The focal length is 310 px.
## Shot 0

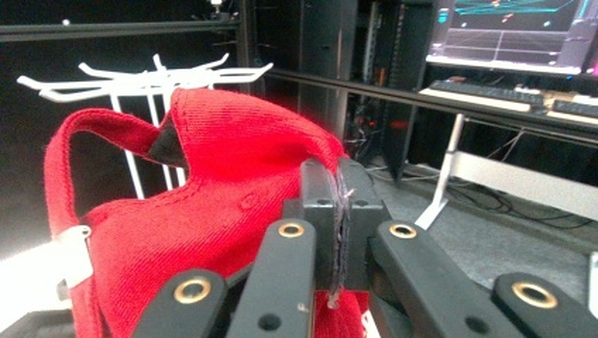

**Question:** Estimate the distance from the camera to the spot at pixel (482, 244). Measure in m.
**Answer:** About 1.57 m

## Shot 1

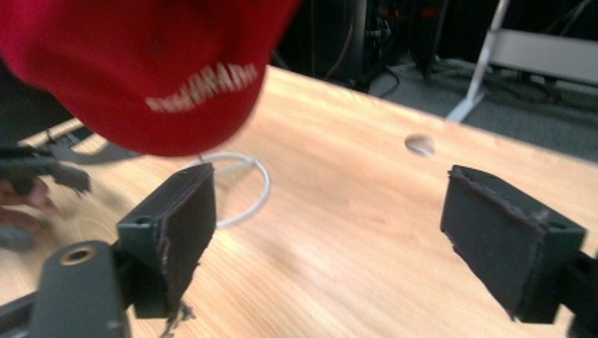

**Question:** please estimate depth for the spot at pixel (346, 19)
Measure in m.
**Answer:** About 1.58 m

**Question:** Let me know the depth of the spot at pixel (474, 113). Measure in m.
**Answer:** About 1.58 m

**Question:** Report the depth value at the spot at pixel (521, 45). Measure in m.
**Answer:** About 1.36 m

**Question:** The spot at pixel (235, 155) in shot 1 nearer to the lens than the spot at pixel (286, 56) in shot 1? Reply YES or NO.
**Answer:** YES

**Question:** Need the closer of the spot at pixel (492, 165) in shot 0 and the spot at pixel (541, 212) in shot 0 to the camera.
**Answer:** The spot at pixel (492, 165) in shot 0

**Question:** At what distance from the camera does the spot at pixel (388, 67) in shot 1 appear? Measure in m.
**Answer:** About 2.03 m

